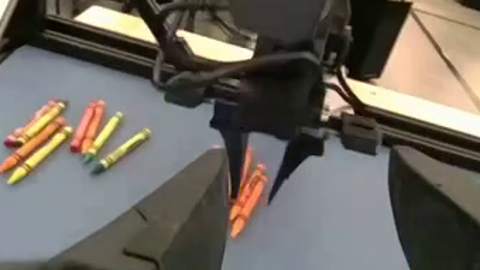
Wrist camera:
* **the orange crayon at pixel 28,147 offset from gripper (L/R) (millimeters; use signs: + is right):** -225
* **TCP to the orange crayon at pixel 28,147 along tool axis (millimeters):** 280
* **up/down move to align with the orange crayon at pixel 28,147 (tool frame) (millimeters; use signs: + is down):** 137
